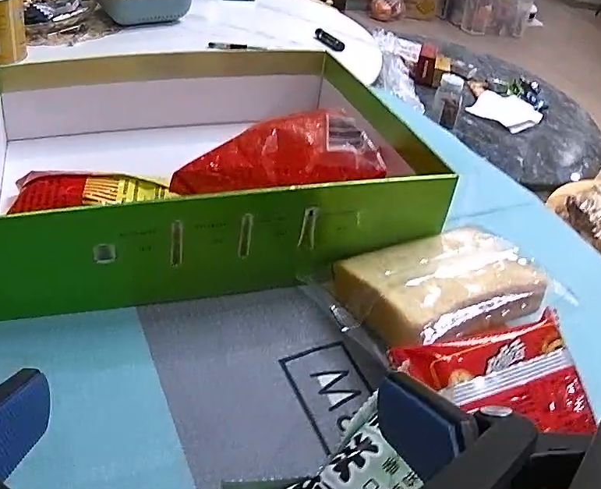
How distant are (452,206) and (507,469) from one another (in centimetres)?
37.9

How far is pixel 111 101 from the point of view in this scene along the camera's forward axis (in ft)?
1.459

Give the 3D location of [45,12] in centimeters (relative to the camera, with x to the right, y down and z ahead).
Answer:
(-44.8, -42.4, 92.3)

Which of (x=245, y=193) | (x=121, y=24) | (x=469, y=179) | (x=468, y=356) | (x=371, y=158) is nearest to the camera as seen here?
(x=468, y=356)

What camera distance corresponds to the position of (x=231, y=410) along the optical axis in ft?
0.897

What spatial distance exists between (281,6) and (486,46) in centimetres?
179.0

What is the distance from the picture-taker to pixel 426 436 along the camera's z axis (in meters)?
0.116

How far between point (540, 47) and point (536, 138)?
2.220m

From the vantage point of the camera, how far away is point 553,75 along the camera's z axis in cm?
252.9

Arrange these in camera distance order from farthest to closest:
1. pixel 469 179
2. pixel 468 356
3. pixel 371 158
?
1. pixel 469 179
2. pixel 371 158
3. pixel 468 356

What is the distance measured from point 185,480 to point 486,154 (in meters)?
0.822

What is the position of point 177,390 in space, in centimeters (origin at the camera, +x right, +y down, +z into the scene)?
(-6.0, 7.2, 27.8)

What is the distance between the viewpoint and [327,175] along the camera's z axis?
334 millimetres

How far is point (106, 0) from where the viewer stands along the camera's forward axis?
36.73 inches

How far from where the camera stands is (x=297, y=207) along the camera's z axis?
1.020 ft

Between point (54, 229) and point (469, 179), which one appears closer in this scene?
point (54, 229)

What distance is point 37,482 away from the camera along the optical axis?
22.3 centimetres

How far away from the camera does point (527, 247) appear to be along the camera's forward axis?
0.418m

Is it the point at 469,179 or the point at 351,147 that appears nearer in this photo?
the point at 351,147

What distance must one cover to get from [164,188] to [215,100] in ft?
0.521

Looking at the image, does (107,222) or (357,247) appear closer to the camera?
(107,222)

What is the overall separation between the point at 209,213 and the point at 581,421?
0.217m

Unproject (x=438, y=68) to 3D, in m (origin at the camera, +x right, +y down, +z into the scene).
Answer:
(0.280, -0.343, 1.100)
